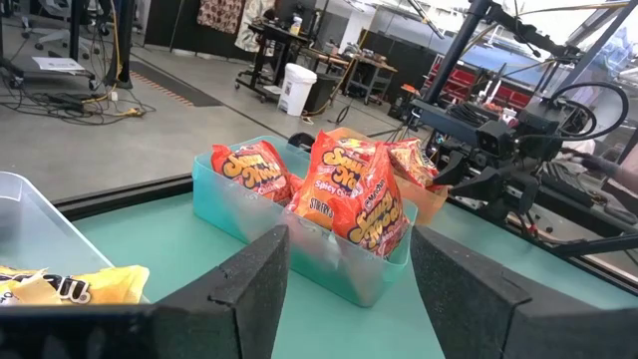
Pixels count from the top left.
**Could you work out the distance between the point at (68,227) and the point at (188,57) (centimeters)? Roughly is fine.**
562 centimeters

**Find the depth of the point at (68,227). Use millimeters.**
216 millimeters

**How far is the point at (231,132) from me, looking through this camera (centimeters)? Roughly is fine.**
300 centimeters

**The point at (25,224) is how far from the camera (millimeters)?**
239 millimeters

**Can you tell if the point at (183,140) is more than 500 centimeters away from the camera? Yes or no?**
No

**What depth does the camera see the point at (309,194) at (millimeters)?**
373 millimeters

